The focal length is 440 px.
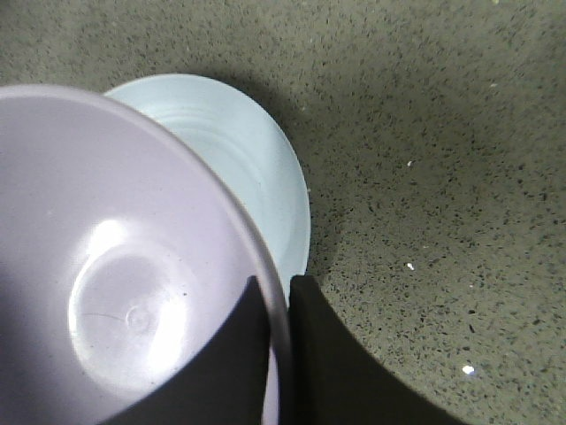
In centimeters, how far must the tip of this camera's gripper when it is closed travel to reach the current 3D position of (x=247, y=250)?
1.9

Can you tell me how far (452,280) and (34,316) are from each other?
21.1 centimetres

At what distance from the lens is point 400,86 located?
0.293 meters

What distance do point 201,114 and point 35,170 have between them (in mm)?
173

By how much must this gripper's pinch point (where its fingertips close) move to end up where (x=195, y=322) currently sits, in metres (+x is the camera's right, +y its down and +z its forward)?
(-0.031, 0.014, 0.037)

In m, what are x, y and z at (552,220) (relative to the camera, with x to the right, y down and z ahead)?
(0.150, 0.013, 0.248)

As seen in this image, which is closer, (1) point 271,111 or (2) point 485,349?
(2) point 485,349

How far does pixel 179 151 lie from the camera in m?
0.128

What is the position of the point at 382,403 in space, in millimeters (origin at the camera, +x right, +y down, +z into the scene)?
(14, 30, 64)

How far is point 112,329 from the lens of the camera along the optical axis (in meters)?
0.165

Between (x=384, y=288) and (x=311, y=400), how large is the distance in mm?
207

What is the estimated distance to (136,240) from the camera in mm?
164

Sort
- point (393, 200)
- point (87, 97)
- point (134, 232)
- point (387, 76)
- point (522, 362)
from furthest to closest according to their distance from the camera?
point (387, 76), point (393, 200), point (522, 362), point (134, 232), point (87, 97)

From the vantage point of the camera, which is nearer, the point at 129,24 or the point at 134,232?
the point at 134,232

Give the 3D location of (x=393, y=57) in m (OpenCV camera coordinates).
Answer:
(0.074, -0.095, 0.299)

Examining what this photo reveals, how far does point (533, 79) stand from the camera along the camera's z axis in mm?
269

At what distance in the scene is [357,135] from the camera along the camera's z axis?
11.54 inches

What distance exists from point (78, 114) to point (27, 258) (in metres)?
0.067

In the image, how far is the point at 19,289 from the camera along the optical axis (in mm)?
165

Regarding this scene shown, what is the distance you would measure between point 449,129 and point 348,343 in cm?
22.4

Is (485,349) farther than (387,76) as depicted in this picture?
No

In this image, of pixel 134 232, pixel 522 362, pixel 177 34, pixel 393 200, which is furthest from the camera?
pixel 177 34

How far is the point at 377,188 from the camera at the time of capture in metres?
0.281

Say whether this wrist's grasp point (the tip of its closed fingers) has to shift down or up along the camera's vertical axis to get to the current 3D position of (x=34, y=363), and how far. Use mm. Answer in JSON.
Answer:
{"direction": "down", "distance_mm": 31}

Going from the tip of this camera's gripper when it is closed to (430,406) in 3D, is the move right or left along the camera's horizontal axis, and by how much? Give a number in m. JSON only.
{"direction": "right", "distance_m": 0.021}

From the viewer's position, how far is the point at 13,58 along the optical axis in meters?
0.408
